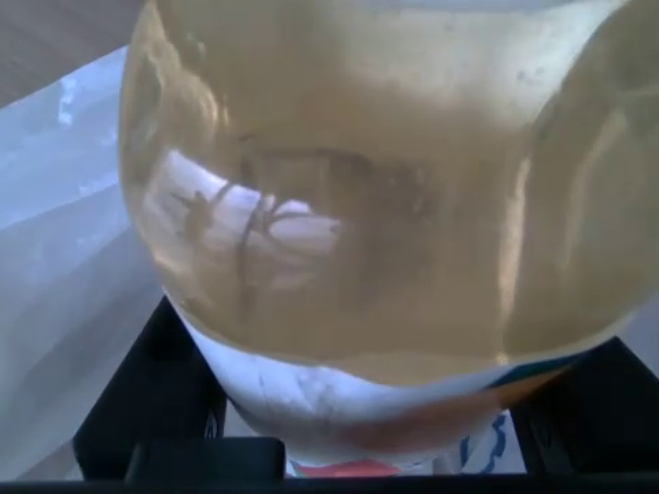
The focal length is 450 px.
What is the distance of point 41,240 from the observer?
0.161m

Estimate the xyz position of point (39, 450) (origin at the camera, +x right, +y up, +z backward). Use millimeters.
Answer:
(-108, -76, -162)

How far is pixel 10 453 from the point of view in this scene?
0.516 ft

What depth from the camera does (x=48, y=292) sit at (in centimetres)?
16.9

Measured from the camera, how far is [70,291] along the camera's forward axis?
0.568 ft

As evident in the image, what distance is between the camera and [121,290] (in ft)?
0.591

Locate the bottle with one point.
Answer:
[426, 179]

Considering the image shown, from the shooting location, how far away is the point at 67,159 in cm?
15.6

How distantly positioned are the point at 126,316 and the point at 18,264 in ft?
0.143

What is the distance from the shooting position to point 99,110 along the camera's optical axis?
6.35 inches

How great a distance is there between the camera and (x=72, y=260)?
170mm

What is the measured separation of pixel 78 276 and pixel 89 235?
0.058ft

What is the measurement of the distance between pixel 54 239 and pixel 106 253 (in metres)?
0.019

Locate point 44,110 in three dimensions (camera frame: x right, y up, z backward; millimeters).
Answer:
(-103, 49, -157)
